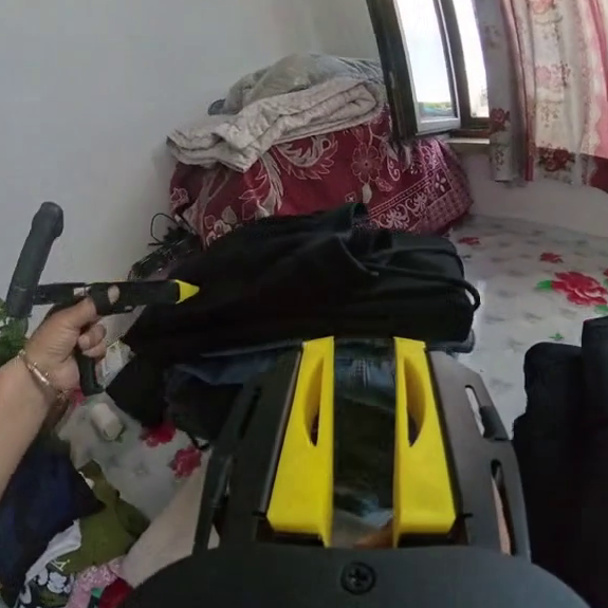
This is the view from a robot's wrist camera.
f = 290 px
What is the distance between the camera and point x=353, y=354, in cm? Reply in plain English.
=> Looking through the camera, point x=353, y=354 is about 28.6 cm away.
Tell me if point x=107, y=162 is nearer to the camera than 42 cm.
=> No
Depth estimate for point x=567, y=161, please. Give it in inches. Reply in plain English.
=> Point x=567, y=161 sits 29.4 in from the camera.
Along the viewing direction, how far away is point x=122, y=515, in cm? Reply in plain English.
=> Seen from the camera, point x=122, y=515 lies at a depth of 39.9 cm.
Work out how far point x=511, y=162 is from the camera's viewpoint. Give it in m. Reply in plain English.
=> Point x=511, y=162 appears at a camera distance of 0.900 m.
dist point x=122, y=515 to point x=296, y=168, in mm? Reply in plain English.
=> The distance of point x=122, y=515 from point x=296, y=168 is about 925 mm.
